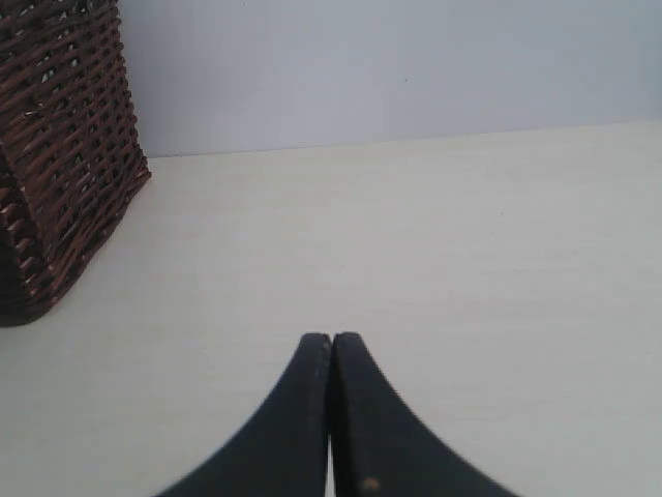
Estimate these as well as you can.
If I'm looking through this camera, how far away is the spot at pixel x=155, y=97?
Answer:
Approx. 66.1 centimeters
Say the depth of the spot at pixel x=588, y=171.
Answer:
Approx. 57.3 centimeters
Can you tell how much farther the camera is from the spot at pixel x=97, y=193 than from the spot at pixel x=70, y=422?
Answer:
Approx. 17.5 centimeters
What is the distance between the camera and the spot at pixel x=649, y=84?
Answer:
Approx. 64.3 centimeters
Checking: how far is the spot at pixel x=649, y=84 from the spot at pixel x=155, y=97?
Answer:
Approx. 62.4 centimeters
